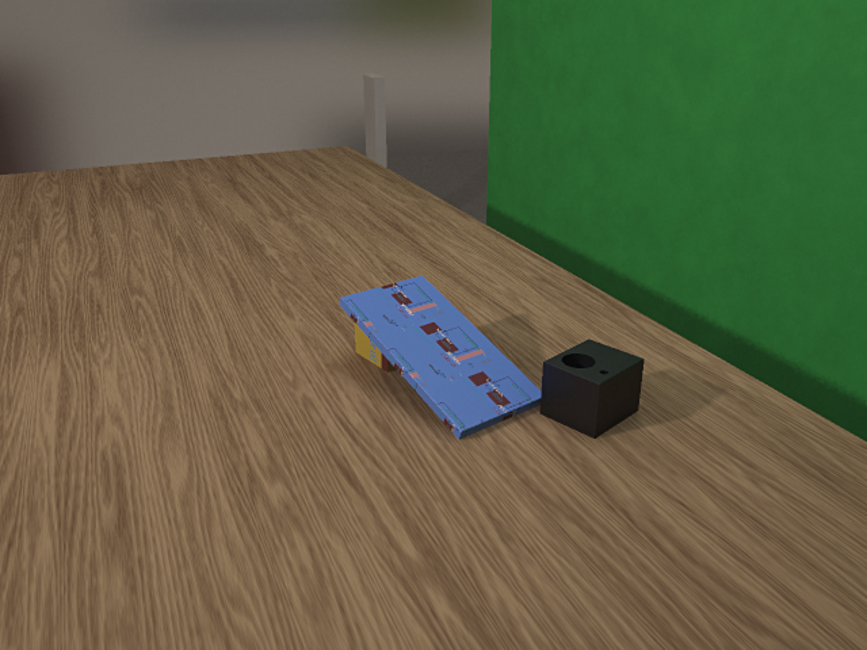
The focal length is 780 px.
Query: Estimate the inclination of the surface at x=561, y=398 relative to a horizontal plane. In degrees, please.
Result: About 90°
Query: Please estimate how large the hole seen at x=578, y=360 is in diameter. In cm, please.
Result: About 2.7 centimetres
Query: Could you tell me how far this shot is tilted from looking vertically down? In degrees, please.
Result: About 66°
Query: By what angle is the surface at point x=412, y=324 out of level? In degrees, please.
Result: About 19°
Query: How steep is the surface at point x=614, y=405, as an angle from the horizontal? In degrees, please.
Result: About 90°
